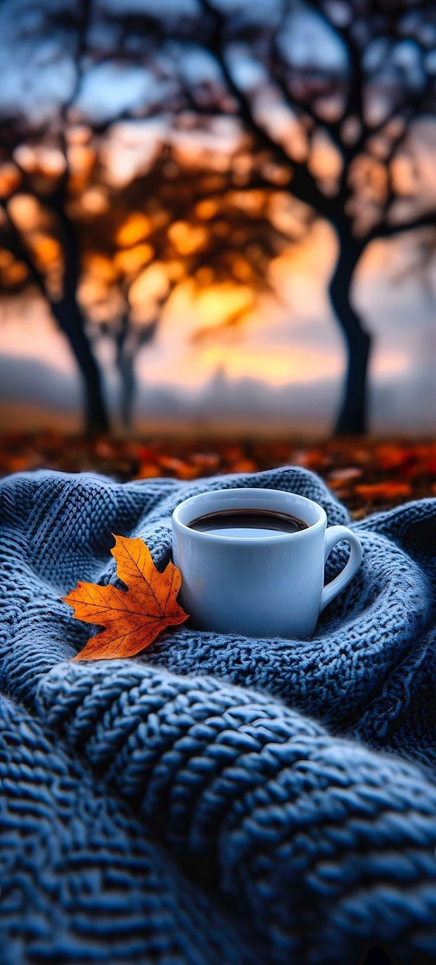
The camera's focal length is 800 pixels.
> Need to know if the point at (421,815) is further from the camera than the black coffee.
No
> What depth would a depth sensor at the camera report for the mug rim? Use centimetres. Reply in plain English.
Maybe 43.9 cm.
> Would you say the orange maple leaf seen at (128,604) is behind the point at (167,773), depth-wise, from the camera's view?
Yes
> How much distance lies between the orange maple leaf seen at (128,604) and the mug rim seen at (249,538), point to point? Use centimetres. Reply in plain English.
Approximately 8.9 cm.
> I need to know: is the white ceramic mug over 26 cm from the camera?
Yes
